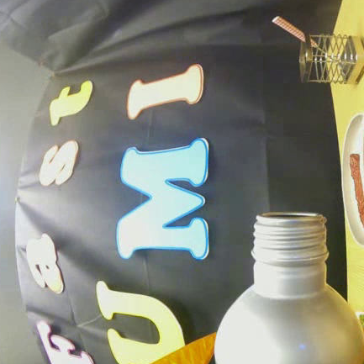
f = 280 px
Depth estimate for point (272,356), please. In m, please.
0.072 meters
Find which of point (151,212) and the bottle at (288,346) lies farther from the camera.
point (151,212)
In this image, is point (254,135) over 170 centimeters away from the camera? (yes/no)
no
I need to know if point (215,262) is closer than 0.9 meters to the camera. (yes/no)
yes
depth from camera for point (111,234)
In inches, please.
31.5 inches
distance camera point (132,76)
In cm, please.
97.3 centimeters
